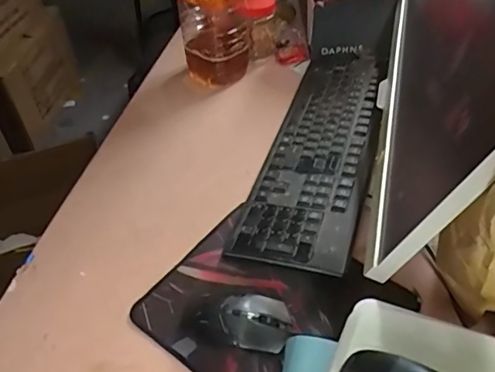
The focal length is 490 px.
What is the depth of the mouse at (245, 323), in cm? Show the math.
Opposite edges: (206, 316), (295, 330)
Physical span ≈ 9.7 cm
Span in pixels = √((295 − 206)² + (330 − 316)²) = 90 px
Distance from the camera = focal length × physical span ÷ span in pixels = 490 × 9.7 ÷ 90 = 52.8 cm
